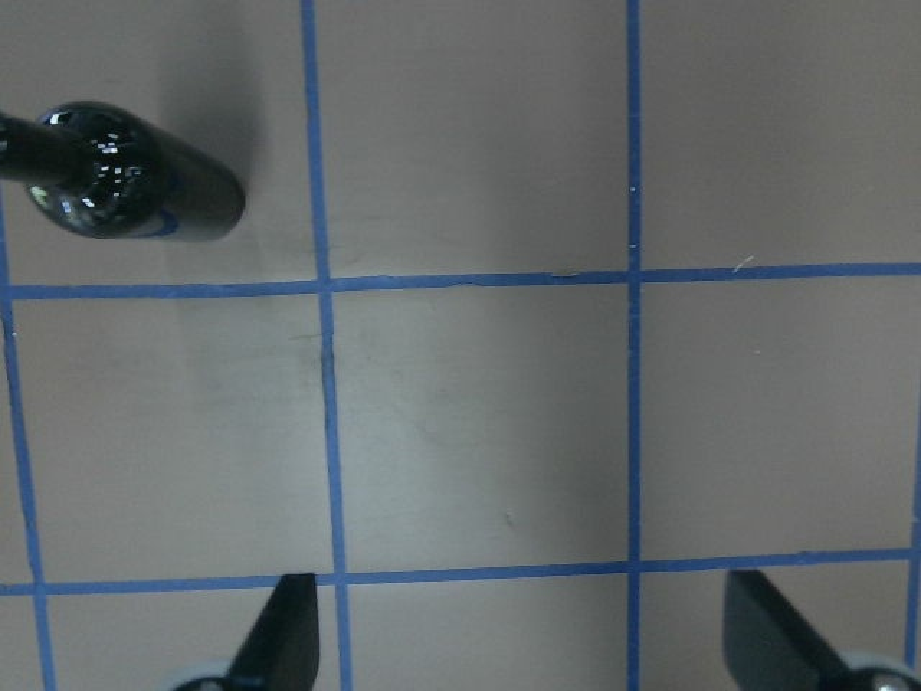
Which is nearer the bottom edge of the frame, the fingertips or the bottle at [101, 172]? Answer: the fingertips
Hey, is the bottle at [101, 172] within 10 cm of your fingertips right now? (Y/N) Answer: N
